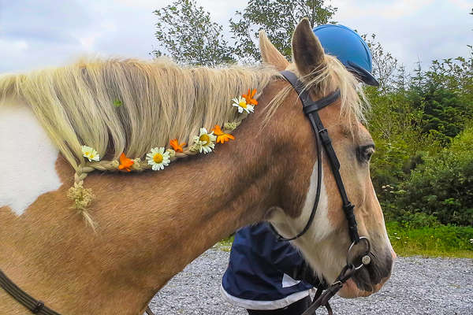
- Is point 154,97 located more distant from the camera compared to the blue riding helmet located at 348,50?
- No.
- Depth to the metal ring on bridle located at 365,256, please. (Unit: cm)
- 128.6 centimetres.
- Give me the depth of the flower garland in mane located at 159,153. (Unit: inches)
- 42.3 inches.
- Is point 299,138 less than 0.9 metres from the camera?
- No.
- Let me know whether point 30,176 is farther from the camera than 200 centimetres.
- No.
